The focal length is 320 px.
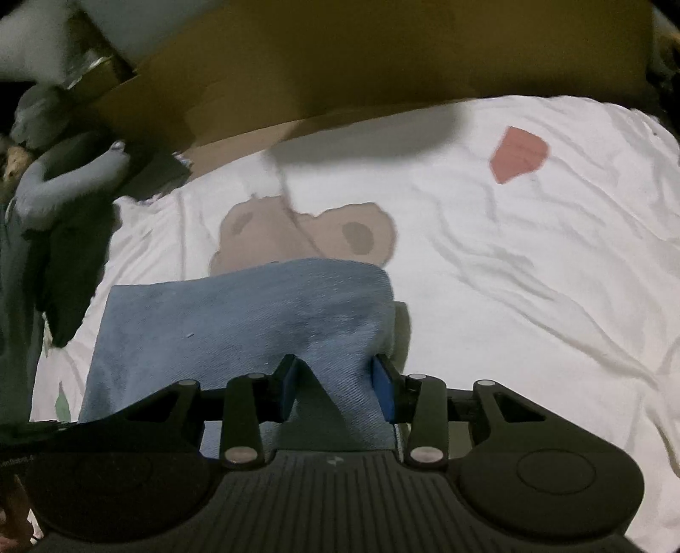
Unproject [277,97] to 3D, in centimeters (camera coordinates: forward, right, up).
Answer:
(41.0, -9.4, 28.8)

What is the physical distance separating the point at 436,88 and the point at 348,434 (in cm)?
38.6

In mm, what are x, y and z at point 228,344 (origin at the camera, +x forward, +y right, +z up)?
(155, -57, -29)

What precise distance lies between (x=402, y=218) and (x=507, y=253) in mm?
88

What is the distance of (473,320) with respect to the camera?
0.620ft

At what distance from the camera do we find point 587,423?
0.13 m

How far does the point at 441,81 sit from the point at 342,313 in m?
0.34

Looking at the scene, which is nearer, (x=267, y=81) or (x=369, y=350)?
(x=369, y=350)

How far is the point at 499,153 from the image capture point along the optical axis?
0.24 meters

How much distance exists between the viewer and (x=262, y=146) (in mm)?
439

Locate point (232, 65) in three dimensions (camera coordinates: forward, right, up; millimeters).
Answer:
(366, -160, 331)

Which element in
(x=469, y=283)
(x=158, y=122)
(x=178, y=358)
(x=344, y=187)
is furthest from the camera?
(x=158, y=122)

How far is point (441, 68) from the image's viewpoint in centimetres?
29.6

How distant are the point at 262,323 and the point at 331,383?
46 millimetres

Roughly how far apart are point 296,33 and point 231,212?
0.25m

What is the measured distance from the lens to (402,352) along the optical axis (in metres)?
0.20

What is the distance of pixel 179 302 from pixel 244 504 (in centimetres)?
16.0

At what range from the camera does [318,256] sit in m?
0.26

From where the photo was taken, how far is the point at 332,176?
303mm

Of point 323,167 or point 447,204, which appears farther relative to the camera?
point 323,167

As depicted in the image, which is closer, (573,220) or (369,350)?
(369,350)

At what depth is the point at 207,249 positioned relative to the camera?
1.061ft

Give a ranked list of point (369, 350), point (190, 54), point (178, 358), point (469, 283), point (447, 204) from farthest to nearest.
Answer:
point (190, 54), point (447, 204), point (469, 283), point (178, 358), point (369, 350)
